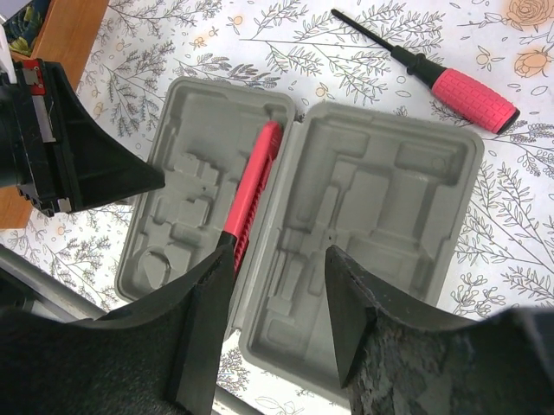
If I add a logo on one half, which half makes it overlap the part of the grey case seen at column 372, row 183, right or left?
right
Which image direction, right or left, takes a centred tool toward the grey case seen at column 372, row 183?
right
